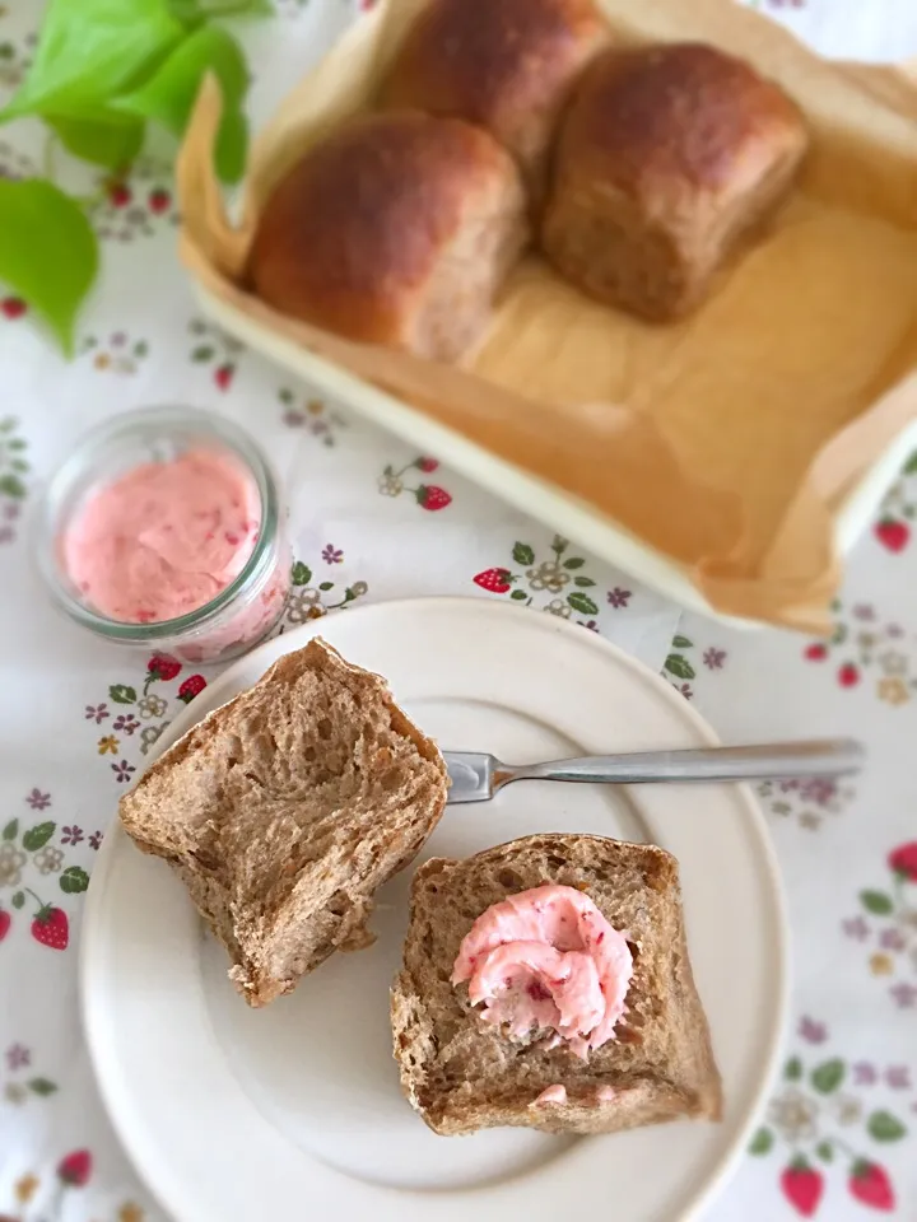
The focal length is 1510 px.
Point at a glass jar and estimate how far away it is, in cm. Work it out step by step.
Location: (130, 517)
Edge pixels: (79, 443), (263, 637)
Span in the image = √((263 - 79)² + (637 - 443)²) = 267 px
True span ≈ 7.5 cm
Depth = focal length × true span / span in the image = 1510 × 7.5 / 267 = 42.4 cm
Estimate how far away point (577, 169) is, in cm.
45.0
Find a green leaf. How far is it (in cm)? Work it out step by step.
Location: (185, 89)
Edge pixels: (177, 46), (240, 177)
Span in the image = √((240 - 177)² + (177 - 46)²) = 145 px
True span ≈ 4.4 cm
Depth = focal length × true span / span in the image = 1510 × 4.4 / 145 = 45.8 cm
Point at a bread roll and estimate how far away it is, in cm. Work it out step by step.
Location: (666, 173)
Edge pixels: (585, 290), (740, 61)
Span in the image = √((740 - 585)² + (290 - 61)²) = 277 px
True span ≈ 8.2 cm
Depth = focal length × true span / span in the image = 1510 × 8.2 / 277 = 44.7 cm
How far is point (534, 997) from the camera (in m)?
0.36
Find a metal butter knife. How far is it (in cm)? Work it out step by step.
Location: (661, 765)
Edge pixels: (451, 777), (864, 754)
Span in the image = √((864 - 451)² + (777 - 754)²) = 414 px
True span ≈ 10.7 cm
Depth = focal length × true span / span in the image = 1510 × 10.7 / 414 = 39.0 cm
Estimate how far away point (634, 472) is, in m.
0.42
